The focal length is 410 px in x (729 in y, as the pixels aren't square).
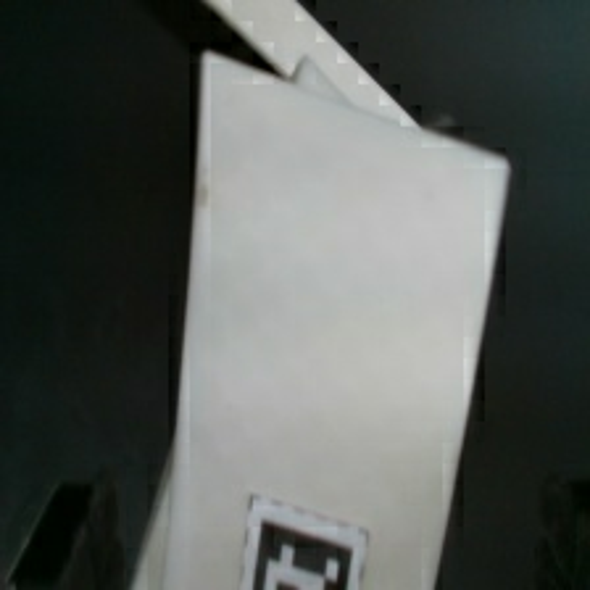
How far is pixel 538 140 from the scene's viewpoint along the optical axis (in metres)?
0.25

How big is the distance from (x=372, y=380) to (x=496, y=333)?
20.4 cm

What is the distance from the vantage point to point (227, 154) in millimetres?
79

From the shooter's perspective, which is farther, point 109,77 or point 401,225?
point 109,77

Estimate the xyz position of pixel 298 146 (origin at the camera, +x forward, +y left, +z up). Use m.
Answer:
(0.080, 0.000, 0.016)

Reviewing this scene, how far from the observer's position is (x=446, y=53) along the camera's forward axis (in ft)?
0.78

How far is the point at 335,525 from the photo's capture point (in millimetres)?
90

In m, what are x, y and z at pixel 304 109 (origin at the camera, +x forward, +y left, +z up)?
(0.079, -0.001, 0.019)

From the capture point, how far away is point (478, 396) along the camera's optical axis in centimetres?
26.6

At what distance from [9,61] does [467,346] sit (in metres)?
0.26

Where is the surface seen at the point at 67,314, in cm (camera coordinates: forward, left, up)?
(25.0, 13.9, -0.8)

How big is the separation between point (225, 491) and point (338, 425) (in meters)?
0.03

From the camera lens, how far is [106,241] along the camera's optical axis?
246 millimetres

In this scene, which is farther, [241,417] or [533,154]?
[533,154]

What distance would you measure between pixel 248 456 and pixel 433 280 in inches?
1.70

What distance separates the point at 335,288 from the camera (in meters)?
0.08

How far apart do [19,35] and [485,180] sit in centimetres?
25.1

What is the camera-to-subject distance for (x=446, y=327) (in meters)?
0.09

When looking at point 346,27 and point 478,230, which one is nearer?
point 478,230

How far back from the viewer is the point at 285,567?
0.299ft

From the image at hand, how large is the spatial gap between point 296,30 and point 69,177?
5.49 inches
